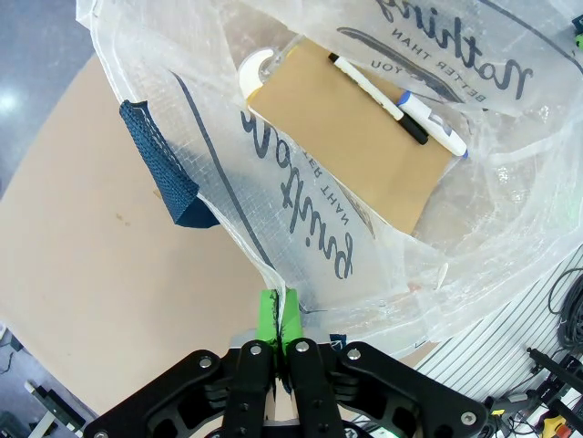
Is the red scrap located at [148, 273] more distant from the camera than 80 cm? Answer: red scrap not visible
Give a pixel on a brown tabletop, and its distance along the optical axis in centimetres. Answer: [83, 275], 37.2 cm
How far does the surface at [62, 37] lie from the point of view of this shot? Answer: about 100.7 cm
